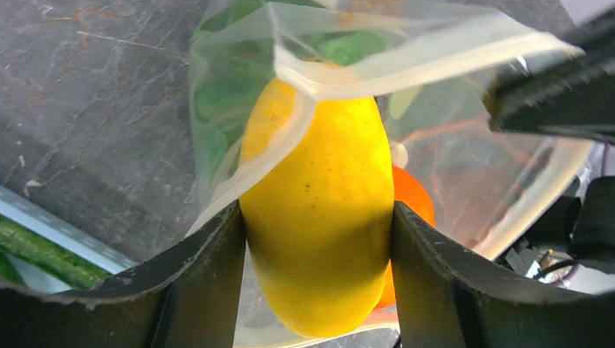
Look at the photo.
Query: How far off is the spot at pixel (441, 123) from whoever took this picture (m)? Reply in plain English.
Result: I'd say 0.406m.
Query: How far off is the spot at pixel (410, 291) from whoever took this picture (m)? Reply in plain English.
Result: I'd say 0.108m.
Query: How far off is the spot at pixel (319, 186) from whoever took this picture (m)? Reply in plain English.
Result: I'd say 0.116m.
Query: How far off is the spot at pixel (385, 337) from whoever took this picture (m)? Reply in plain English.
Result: I'd say 0.377m.
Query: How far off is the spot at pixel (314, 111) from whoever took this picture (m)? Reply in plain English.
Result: I'd say 0.116m.
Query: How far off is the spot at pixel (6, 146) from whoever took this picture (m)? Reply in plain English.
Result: I'd say 0.271m.
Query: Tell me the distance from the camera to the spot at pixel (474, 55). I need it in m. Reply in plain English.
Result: Estimated at 0.086m.
